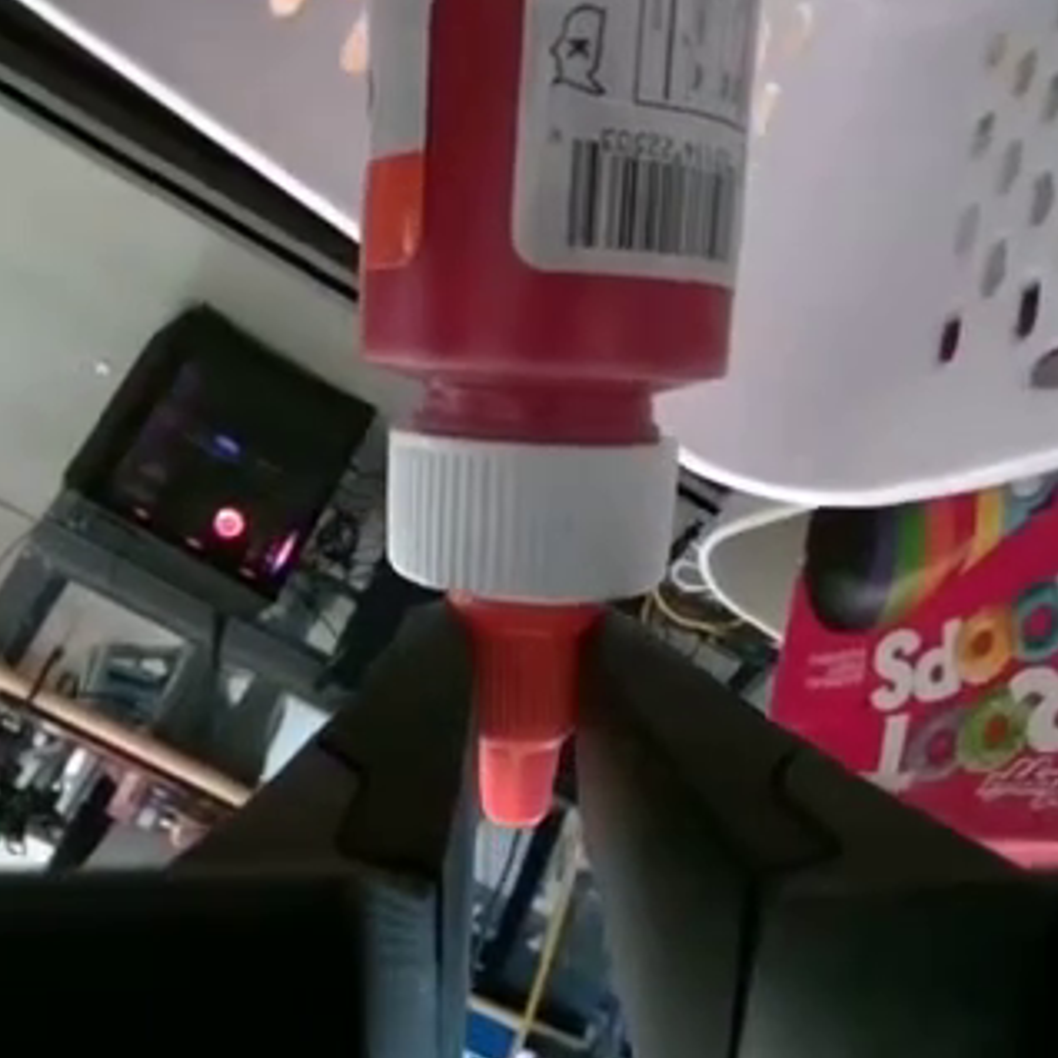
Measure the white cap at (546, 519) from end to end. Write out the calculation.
Physical size ≈ 2.5 cm
Endpoints: (391, 513), (673, 524)
Size in pixels = √((673 - 391)² + (524 - 513)²) = 282 px
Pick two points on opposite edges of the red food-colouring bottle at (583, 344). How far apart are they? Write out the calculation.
Physical size ≈ 3.0 cm
Endpoints: (364, 333), (726, 352)
Size in pixels = √((726 - 364)² + (352 - 333)²) = 362 px
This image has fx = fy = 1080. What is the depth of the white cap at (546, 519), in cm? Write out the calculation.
Distance from the camera = focal length × physical size / size in pixels = 1080 × 2.5 / 282 = 9.6 cm
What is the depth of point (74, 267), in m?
2.393
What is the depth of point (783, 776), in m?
0.069
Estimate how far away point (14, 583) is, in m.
2.499
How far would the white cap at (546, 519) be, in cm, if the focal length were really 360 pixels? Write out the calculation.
Distance from the camera = focal length × physical size / size in pixels = 360 × 2.5 / 282 = 3.2 cm
